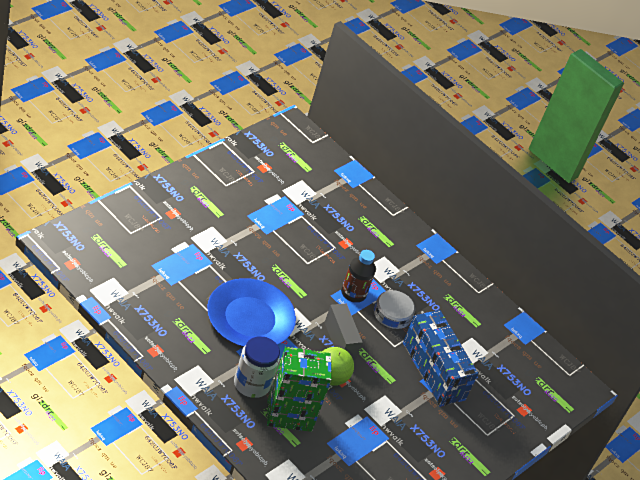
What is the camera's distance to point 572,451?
3540 millimetres

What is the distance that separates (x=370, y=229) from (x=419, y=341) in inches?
14.67

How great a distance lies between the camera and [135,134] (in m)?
4.664

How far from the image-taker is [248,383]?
2.983m

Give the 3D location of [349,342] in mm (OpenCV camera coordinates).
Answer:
(60, 209, 3096)

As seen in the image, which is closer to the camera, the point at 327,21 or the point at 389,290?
the point at 389,290

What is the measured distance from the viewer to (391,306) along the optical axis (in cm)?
322.0

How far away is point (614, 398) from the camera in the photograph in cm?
324.0

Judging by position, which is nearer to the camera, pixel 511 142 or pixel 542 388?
pixel 542 388

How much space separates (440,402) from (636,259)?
1.863m

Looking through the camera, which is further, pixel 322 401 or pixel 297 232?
pixel 297 232

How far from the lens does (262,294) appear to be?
3.197 meters

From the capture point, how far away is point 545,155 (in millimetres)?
4981

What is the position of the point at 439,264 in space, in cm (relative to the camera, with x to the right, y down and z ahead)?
(26.7, 5.5, 338.7)

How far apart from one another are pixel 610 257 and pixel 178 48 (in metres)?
2.178

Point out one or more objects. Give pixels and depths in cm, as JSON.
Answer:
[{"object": "box", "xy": [299, 389], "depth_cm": 289.4}, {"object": "plate", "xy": [251, 311], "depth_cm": 316.5}]

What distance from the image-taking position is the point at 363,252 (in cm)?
318.7

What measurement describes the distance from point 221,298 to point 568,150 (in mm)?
2050
